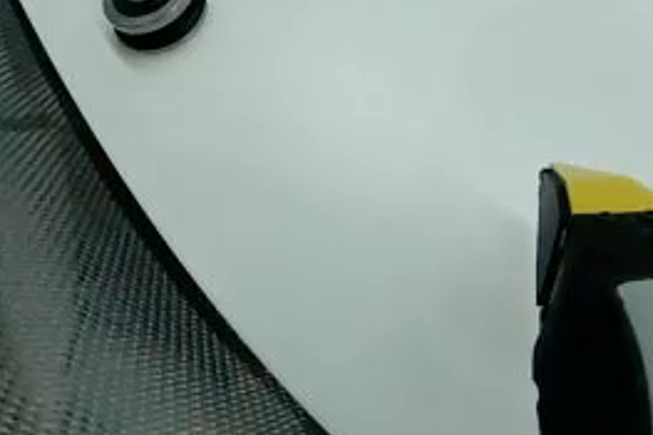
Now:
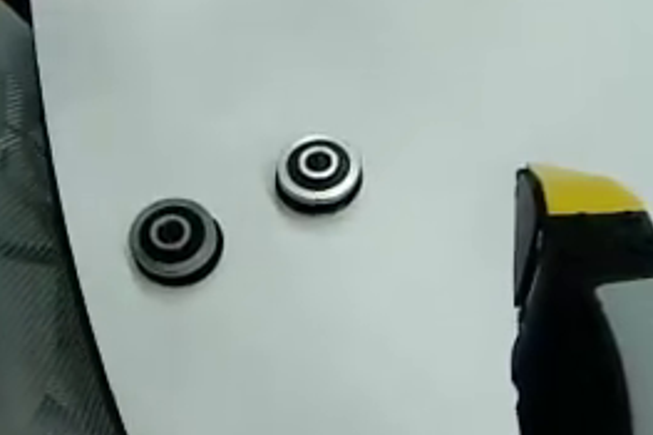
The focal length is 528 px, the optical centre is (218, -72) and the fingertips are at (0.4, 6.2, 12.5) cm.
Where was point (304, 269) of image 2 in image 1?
out of view
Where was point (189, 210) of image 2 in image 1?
out of view
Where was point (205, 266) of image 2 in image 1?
[188, 10]
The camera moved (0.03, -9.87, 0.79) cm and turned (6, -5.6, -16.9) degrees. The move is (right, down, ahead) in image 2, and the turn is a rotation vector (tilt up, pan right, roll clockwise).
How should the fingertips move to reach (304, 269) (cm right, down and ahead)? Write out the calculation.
Match in image 1: out of view, so can't triangulate
Depth by eye ≈ 20.7 cm
Right of the camera ≈ 4.0 cm
Down from the camera ≈ 15.9 cm
From the fingertips = (right, down, depth) - fingertips = (4.0, 15.9, 20.7) - (0.4, 6.2, 12.5) = (3.6, 9.7, 8.2) cm
Between the fingers? no
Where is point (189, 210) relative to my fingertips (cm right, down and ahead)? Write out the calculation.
Match in image 1: out of view, so can't triangulate
Depth by eye ≈ 22.7 cm
Right of the camera ≈ -1.4 cm
Down from the camera ≈ 13.4 cm
From the fingertips = (right, down, depth) - fingertips = (-1.4, 13.4, 22.7) - (0.4, 6.2, 12.5) = (-1.8, 7.2, 10.2) cm
Between the fingers? no
